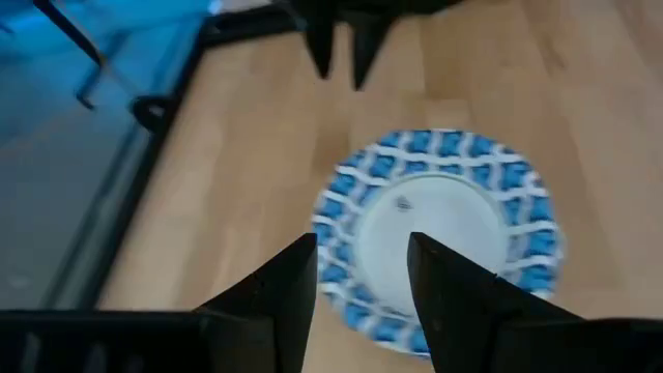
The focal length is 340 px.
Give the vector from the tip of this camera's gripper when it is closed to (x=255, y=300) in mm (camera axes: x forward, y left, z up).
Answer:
(-46, 25, -2)

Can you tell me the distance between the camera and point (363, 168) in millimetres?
313

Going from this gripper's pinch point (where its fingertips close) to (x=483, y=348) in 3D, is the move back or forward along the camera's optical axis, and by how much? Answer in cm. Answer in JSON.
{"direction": "back", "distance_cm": 4.8}

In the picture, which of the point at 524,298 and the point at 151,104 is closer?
the point at 524,298

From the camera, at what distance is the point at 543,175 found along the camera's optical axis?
0.323 meters

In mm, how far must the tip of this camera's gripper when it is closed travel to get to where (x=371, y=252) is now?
185

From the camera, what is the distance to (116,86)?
7.396ft

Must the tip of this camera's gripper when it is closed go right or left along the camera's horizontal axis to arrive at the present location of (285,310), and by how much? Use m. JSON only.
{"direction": "left", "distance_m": 0.020}

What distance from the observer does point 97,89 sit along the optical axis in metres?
2.306

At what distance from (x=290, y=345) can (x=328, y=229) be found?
0.209m

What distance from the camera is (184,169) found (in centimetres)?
46.2

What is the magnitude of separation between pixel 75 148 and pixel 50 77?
3.618 ft

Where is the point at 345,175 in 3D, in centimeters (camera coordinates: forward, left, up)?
(30.5, -1.0, 1.3)

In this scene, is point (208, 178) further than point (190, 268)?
Yes

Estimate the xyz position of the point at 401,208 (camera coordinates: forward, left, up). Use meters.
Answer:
(0.316, -0.063, -0.017)

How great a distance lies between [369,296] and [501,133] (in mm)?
235

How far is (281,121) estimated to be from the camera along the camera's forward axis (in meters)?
0.463

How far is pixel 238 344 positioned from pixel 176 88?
599 millimetres

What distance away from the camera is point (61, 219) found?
1689 millimetres

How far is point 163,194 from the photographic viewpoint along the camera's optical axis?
1.468 feet

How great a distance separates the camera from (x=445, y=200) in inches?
12.16

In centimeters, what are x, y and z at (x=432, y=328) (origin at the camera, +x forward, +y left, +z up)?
(8.5, -2.5, -3.6)

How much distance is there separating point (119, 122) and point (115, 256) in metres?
1.969

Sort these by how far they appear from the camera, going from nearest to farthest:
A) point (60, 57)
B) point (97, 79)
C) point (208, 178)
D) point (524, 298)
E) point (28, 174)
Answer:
point (524, 298), point (208, 178), point (28, 174), point (97, 79), point (60, 57)

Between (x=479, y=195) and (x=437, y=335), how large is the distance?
239mm

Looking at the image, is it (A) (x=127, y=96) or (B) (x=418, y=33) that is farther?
(A) (x=127, y=96)

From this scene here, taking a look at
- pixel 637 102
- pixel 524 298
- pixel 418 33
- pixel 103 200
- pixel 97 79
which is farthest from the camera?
pixel 97 79
